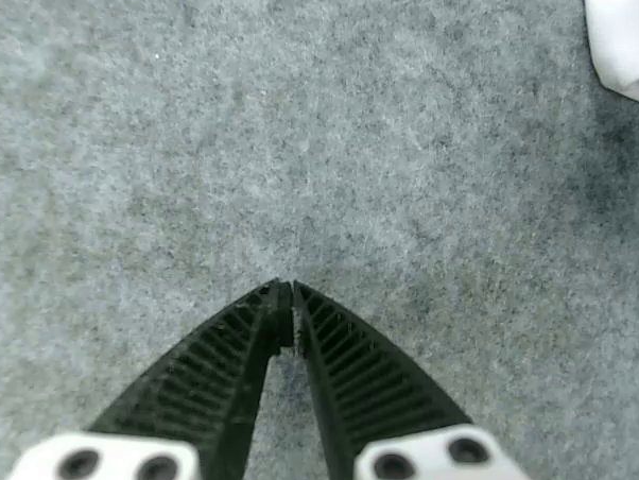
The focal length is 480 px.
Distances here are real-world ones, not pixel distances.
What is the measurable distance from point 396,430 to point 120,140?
0.350 ft

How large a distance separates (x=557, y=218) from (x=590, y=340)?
0.127 ft

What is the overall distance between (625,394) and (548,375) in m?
0.03

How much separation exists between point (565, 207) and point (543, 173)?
12mm

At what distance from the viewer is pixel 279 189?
141 mm

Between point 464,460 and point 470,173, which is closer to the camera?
point 464,460

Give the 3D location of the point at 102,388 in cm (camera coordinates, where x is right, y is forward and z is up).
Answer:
(-6.0, 13.4, -4.1)

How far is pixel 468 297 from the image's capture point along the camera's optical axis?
146 millimetres

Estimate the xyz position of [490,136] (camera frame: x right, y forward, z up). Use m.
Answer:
(0.053, 0.149, 0.032)

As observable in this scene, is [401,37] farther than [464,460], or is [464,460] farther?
[401,37]

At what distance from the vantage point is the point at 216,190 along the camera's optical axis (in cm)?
13.9

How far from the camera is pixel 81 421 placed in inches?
5.24

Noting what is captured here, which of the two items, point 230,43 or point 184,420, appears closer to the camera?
point 184,420

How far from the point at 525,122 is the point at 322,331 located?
9.4 centimetres

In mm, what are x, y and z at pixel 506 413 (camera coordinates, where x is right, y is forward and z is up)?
(56, 145, -52)

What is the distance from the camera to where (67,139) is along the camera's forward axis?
0.14 meters

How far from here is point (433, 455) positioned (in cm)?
7.4

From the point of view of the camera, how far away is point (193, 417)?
0.278 ft

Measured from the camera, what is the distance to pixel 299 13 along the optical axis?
0.14 m

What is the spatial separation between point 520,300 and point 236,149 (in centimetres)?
9.7

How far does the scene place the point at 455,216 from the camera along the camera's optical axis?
0.482 ft
